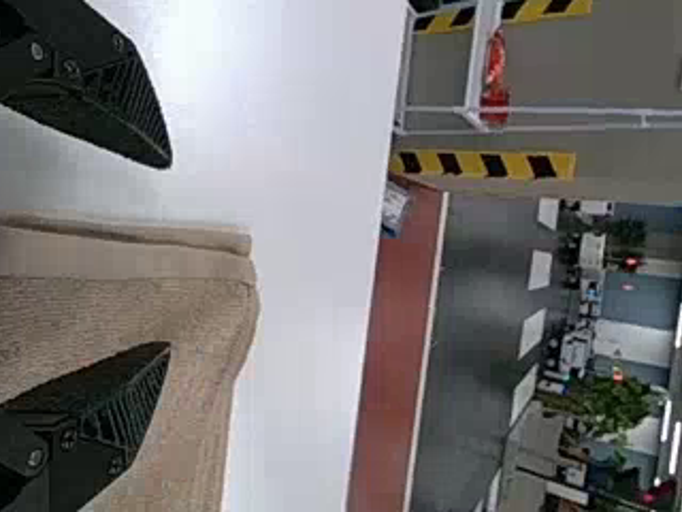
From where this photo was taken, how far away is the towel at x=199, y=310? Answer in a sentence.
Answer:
It's roughly 0.230 m from the lens.
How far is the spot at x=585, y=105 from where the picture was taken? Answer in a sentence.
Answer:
I'd say 1.717 m.
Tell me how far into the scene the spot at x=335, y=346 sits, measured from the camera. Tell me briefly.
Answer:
Roughly 0.377 m from the viewpoint.
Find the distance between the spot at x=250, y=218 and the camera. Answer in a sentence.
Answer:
It's about 0.277 m away.
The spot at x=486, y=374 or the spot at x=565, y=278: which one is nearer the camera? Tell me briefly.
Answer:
the spot at x=486, y=374
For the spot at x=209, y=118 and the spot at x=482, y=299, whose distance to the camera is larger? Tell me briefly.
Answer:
the spot at x=482, y=299
